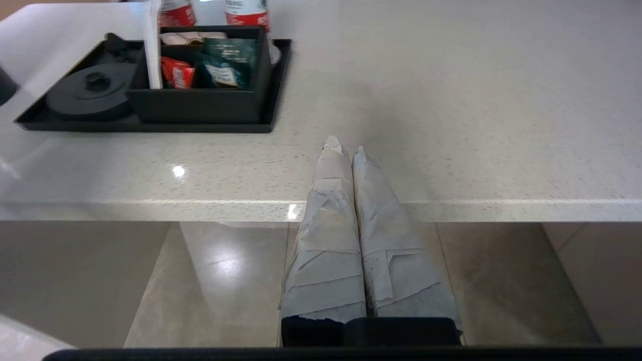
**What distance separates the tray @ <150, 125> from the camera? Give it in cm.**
about 40.8 centimetres

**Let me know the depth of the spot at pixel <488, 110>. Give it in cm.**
about 40.9 centimetres

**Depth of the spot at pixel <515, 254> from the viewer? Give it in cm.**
about 129.8 centimetres

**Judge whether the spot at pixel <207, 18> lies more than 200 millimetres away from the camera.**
yes

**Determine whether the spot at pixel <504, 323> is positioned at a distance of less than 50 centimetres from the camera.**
no

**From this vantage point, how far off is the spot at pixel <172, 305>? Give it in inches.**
about 47.6 inches

